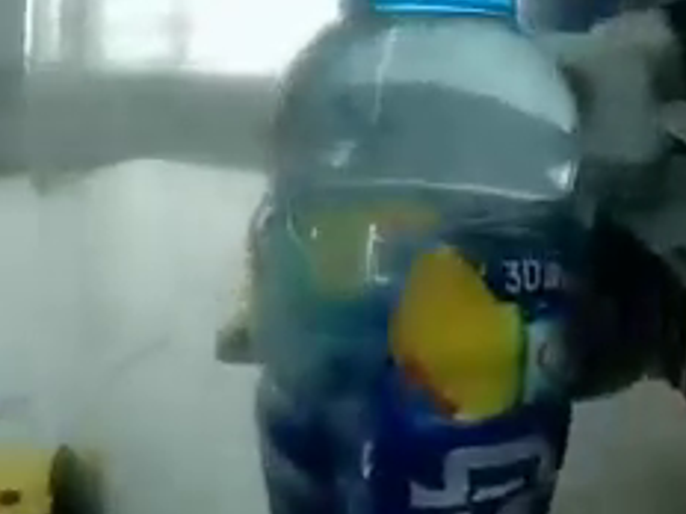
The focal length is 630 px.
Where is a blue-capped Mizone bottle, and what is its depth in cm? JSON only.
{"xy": [421, 234], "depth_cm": 9.5}
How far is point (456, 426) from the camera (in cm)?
9.9
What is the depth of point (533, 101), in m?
0.097
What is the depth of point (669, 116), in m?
0.232
